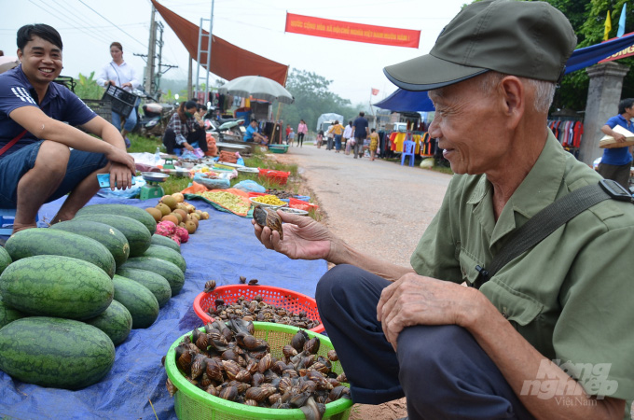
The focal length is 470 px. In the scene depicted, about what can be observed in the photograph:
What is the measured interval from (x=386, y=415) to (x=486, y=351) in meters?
1.29

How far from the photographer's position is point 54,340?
200 centimetres

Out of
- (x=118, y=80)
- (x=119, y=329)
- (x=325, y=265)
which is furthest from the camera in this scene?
(x=118, y=80)

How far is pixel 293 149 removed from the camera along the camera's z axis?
978 inches

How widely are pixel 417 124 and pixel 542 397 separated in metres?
20.6

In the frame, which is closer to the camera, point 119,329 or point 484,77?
point 484,77

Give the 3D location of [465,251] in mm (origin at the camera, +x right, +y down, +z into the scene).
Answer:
(592, 165, 1854)

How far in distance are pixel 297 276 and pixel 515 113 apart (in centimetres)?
295

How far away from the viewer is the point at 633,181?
8.58m

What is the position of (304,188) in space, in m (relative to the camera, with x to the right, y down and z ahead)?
(-0.26, -0.45, 9.49)

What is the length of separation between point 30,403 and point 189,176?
6121 millimetres

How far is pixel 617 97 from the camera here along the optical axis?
12.2 m

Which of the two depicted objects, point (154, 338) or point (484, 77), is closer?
point (484, 77)

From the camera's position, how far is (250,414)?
67.3 inches

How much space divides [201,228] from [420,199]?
18.4ft

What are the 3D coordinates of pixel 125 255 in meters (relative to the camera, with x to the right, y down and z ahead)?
(-1.18, 0.28, 2.86)

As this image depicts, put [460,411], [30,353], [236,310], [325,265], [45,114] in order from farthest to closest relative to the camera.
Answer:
[325,265]
[45,114]
[236,310]
[30,353]
[460,411]

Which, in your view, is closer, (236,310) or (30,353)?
(30,353)

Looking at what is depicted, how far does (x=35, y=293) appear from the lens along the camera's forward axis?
2041 millimetres

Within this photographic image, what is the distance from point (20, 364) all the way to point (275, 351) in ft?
3.87

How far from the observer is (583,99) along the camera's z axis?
16.9 m

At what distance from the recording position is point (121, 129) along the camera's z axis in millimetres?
9945

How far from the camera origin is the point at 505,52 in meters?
1.42
